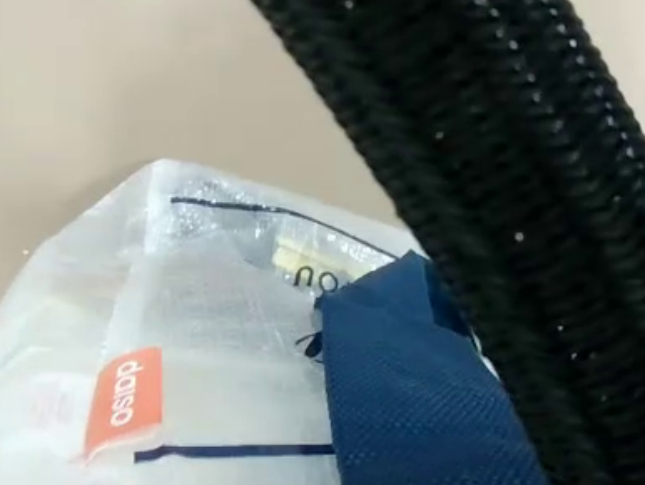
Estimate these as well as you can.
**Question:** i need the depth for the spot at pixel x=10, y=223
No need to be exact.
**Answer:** Maybe 30 centimeters.

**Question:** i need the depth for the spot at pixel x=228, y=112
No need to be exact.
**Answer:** Maybe 32 centimeters.

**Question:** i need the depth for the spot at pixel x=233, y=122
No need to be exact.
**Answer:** Maybe 32 centimeters.

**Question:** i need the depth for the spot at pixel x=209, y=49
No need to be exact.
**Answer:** Maybe 31 centimeters.

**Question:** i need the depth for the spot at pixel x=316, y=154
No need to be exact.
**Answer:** Maybe 33 centimeters.

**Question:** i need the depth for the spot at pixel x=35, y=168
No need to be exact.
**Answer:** Maybe 30 centimeters.

